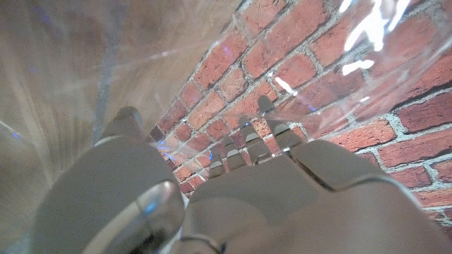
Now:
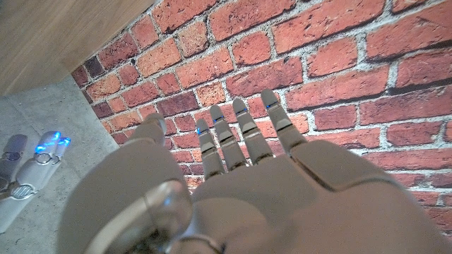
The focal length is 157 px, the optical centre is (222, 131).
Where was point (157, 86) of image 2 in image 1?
[208, 134]
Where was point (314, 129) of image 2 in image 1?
[405, 132]
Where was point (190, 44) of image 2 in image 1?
[231, 90]
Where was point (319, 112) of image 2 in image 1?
[405, 111]
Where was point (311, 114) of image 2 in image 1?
[392, 116]
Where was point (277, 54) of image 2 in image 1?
[324, 67]
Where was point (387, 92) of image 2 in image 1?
out of view
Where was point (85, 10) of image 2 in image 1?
[150, 99]
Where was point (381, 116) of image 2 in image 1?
out of view
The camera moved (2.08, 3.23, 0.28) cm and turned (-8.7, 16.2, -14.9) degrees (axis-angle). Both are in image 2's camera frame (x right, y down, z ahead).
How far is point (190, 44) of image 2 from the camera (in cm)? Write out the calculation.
Same point in image 1: (231, 90)
Lens distortion: small, but non-square pixels can throw off triangulation
Depth by eye ≈ 41.1 cm
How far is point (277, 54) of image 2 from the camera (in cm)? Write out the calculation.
Same point in image 1: (324, 67)
Lens distortion: small, but non-square pixels can throw off triangulation
Depth by eye ≈ 35.6 cm
